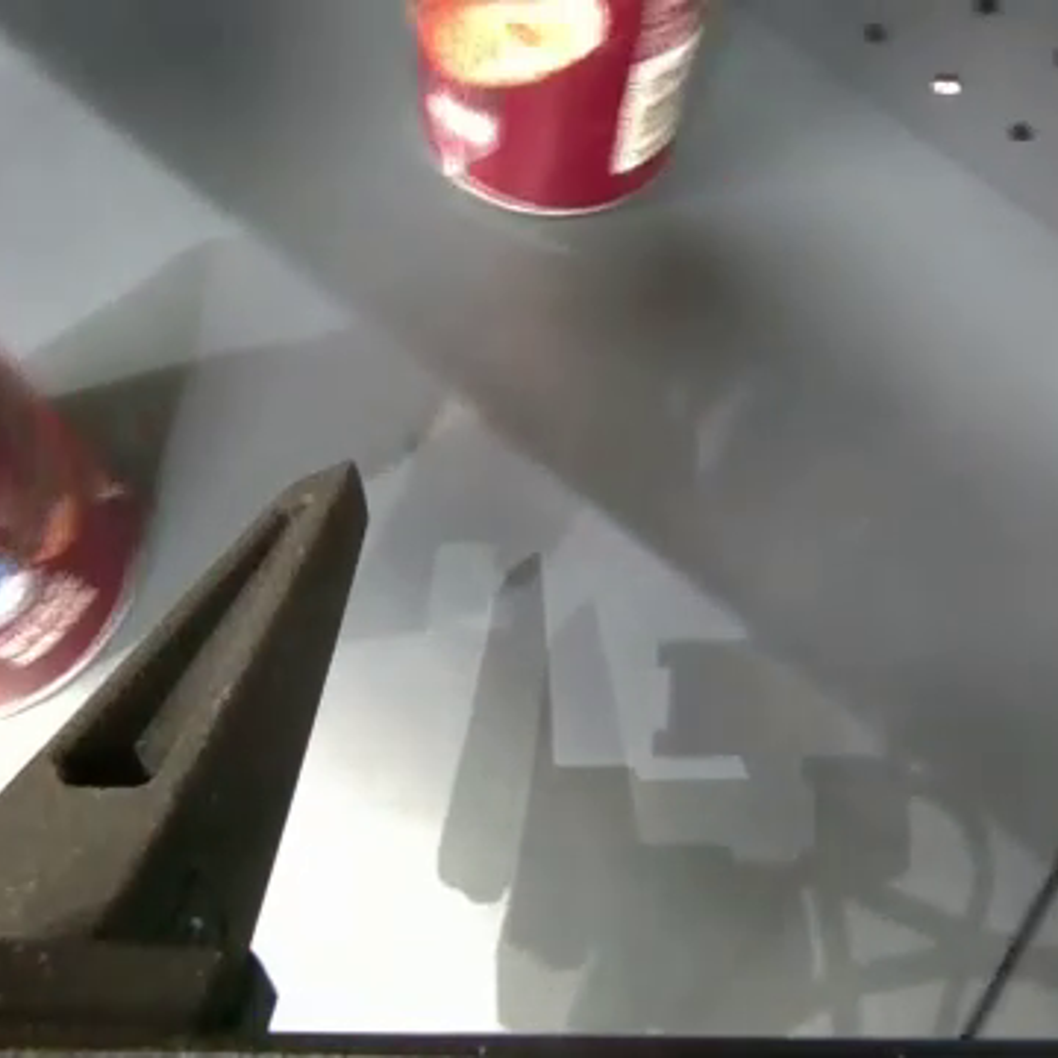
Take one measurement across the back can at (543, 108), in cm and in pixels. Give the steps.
Actual size ≈ 6.6 cm
Edges: (421, 108), (680, 108)
Apparent size = 680 - 421 = 259 px
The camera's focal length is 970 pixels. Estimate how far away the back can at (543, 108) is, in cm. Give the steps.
Depth = focal length × actual size / apparent size = 970 × 6.6 / 259 = 24.7 cm
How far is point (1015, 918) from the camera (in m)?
0.20
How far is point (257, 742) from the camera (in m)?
0.09
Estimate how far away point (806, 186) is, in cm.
28.6
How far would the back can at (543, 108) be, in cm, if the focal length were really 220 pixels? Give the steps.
Depth = focal length × actual size / apparent size = 220 × 6.6 / 259 = 5.6 cm
